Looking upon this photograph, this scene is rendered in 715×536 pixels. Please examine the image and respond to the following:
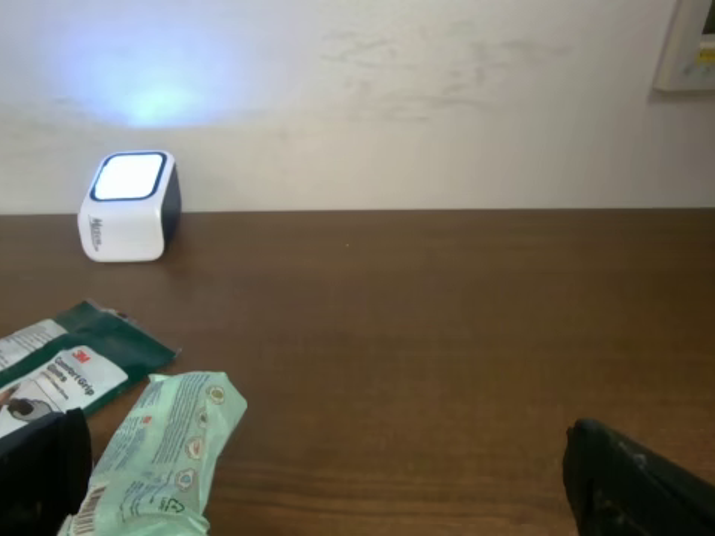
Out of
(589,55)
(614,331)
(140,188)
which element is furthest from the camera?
(589,55)

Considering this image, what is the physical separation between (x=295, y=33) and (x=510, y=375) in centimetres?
41.6

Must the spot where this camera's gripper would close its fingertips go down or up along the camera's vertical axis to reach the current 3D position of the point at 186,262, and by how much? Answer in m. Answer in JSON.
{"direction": "up", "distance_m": 0.040}

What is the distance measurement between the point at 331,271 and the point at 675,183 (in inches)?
17.74

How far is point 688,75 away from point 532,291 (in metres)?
0.325

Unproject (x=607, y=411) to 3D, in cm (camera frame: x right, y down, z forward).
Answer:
(16.4, 9.5, 33.4)

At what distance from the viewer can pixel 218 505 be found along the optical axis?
264 mm

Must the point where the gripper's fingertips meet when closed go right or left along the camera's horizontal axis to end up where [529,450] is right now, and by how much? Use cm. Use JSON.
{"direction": "right", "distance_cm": 11.3}

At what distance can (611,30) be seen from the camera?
0.538 meters

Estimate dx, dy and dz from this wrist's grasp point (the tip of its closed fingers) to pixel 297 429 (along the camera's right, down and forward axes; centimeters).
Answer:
(-3.1, 7.1, 21.9)

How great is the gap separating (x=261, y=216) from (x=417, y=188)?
20.2 cm

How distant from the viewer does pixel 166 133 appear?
22.70 inches

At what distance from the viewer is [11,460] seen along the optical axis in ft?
0.231

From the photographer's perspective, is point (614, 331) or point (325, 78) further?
point (325, 78)

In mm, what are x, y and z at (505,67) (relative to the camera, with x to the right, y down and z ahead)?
(164, -223, 552)

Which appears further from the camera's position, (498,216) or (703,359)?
(498,216)

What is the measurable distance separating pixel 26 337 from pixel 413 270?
1.160 feet

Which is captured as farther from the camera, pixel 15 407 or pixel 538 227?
pixel 538 227

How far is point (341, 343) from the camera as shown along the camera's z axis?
392 mm

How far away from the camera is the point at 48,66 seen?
1.751 ft

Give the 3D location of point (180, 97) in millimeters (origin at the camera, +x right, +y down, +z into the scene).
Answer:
(-210, -203, 556)

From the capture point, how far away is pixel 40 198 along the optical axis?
61.5 centimetres

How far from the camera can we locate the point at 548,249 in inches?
21.12

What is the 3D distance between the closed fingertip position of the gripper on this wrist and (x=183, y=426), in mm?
200

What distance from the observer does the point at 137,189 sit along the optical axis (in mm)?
507

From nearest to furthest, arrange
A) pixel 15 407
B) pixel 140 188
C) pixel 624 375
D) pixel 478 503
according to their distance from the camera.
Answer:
pixel 478 503, pixel 15 407, pixel 624 375, pixel 140 188

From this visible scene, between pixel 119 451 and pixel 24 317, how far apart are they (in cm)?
24.5
